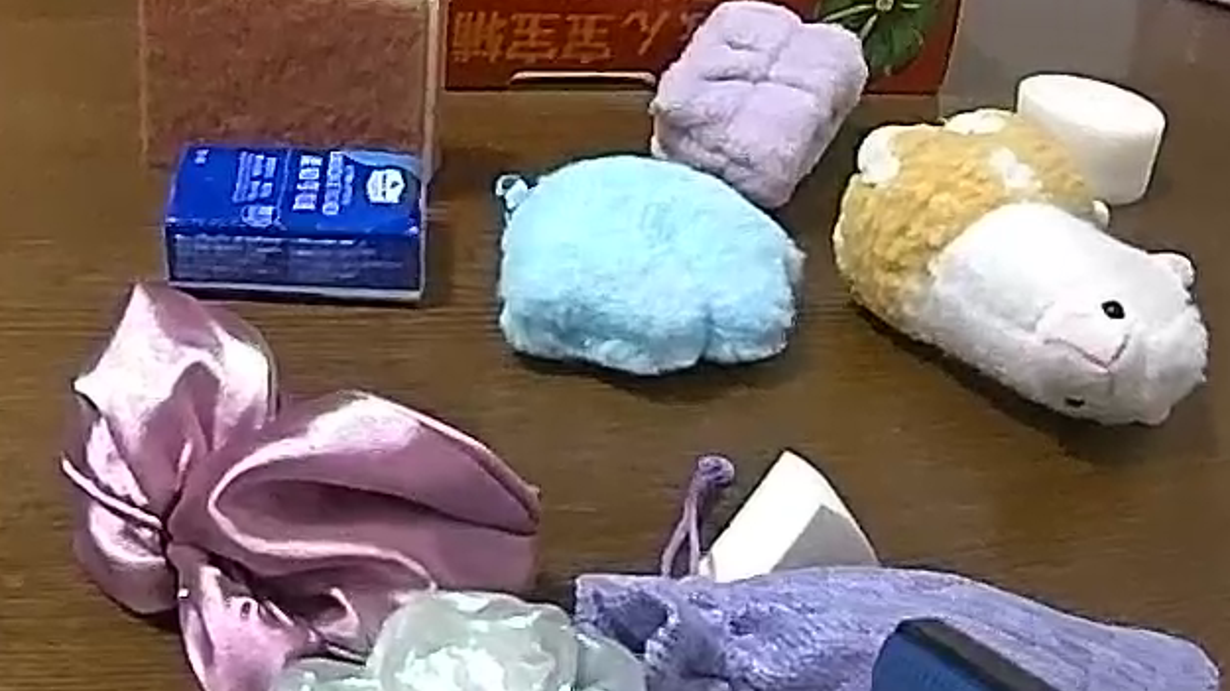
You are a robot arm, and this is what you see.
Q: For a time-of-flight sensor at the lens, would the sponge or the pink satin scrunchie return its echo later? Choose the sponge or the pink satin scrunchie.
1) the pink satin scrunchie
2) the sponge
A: 2)
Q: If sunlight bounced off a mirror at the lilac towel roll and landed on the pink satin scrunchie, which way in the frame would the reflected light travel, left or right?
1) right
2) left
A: 2)
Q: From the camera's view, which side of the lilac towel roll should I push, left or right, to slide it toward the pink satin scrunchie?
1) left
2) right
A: 2)
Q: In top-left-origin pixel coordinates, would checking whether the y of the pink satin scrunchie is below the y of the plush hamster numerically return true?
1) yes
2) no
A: 2)
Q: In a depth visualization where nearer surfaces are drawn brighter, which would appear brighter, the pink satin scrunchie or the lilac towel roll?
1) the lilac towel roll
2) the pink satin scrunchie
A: 2)
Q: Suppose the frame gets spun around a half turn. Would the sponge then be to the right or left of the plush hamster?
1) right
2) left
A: 1)
